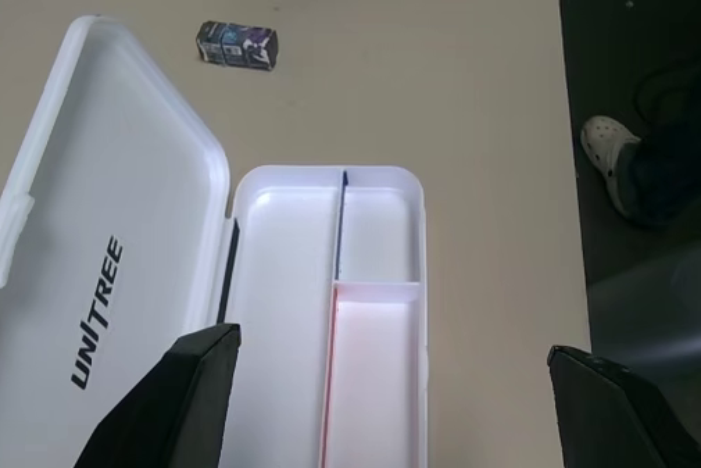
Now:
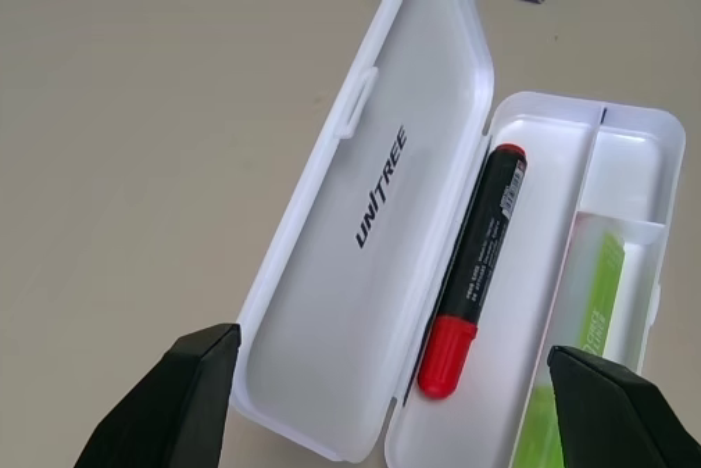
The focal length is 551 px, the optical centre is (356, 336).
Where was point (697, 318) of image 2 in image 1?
[470, 370]
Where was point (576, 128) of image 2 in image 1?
[324, 192]
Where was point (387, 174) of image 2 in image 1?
[103, 294]
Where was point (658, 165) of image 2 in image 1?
[407, 219]
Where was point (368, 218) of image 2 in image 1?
[86, 352]
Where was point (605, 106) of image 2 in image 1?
[344, 169]
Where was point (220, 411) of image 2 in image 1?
on the gripper
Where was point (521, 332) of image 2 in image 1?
[302, 425]
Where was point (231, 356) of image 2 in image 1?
on the gripper
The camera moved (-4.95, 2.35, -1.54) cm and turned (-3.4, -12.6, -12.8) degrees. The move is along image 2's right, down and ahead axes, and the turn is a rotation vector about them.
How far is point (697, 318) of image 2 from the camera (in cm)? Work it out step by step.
In image 1: (470, 370)
Lens distortion: small
Without the rotation = (470, 370) rotated by (3.4, 12.6, 12.8) degrees = (595, 379)
Parallax in x = 595 - 697 = -102 px
Pixels from centre = 595 - 356 = 239 px
Depth = (focal length * move right - pixels from centre * move ahead) / parallax = (551 * (-4.95) - 239 * (-1.54)) / (-102) = (-2727.45 - (-368.06)) / (-102) = -2359.39 / (-102) = 23.1 cm
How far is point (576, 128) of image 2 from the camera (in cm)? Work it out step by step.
In image 1: (324, 192)
Lens distortion: small
Without the rotation = (324, 192) rotated by (3.4, 12.6, 12.8) degrees = (483, 164)
Parallax in x = 483 - 576 = -93 px
Pixels from centre = 483 - 356 = 127 px
Depth = (focal length * move right - pixels from centre * move ahead) / parallax = (551 * (-4.95) - 127 * (-1.54)) / (-93) = (-2727.45 - (-195.58)) / (-93) = -2531.87 / (-93) = 27.2 cm
